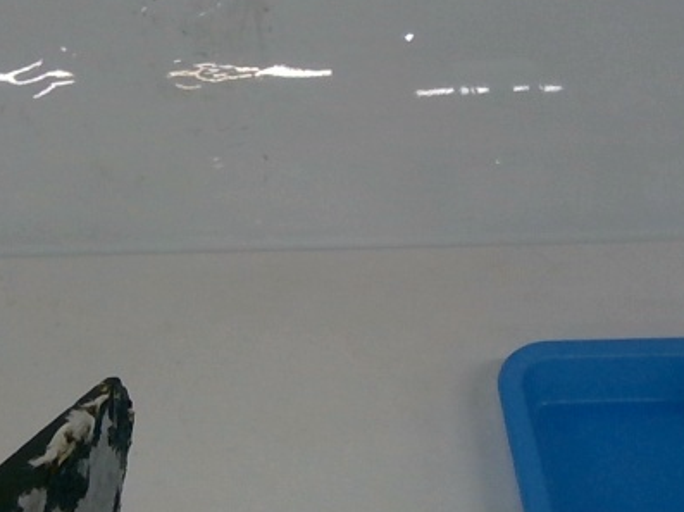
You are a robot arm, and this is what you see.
**Find the depth of point (657, 185). Answer in inches.**
21.5 inches

**distance from camera to point (538, 152)? Answer in inches.**
21.2 inches

**Compute the depth of point (64, 333) in camera coordinates. Answer in inches.**
19.3 inches

**So how far away from us is point (116, 492) in this picture? Answer in inches.**
3.8 inches

**What's the distance from my viewpoint to point (6, 178)? Answer in inches.**
21.7 inches

**I'd like the distance from the camera to point (71, 281). Answer in inches.**
21.0 inches

